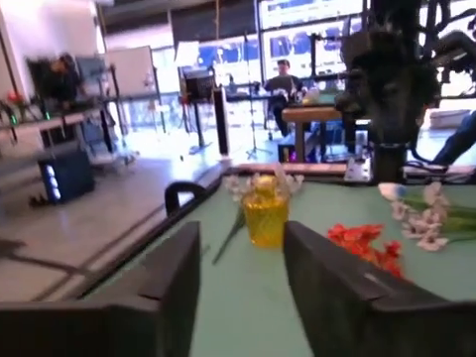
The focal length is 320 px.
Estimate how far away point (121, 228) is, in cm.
262.8
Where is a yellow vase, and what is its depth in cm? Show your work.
Location: (265, 203)
Opposite edges: (265, 178), (265, 247)
Span in pixels = 247 − 178 = 69 px
Actual span ≈ 10.8 cm
Distance from the camera = focal length × actual span ÷ span in pixels = 320 × 10.8 ÷ 69 = 50.1 cm
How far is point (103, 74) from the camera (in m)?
3.880
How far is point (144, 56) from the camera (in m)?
5.113
